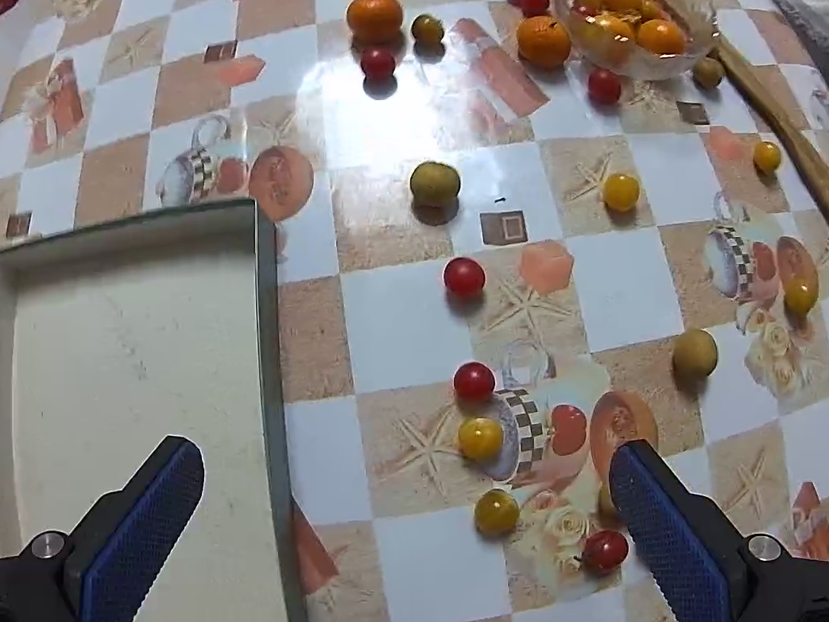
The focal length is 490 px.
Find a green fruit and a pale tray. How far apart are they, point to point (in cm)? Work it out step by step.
Green fruit: at (436, 185), depth ≈ 25.7 cm
Pale tray: at (122, 336), depth ≈ 25.9 cm
Offset in the image plane ≈ 20.3 cm
Depth offset = 25.9 − 25.7 = 0.2 cm
Total distance = √(offset in the image plane² + depth offset²) = √(20.3² + 0.2²) = 20.3 cm
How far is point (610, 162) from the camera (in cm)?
27.8
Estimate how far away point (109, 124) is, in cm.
30.7
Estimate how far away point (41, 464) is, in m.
0.240
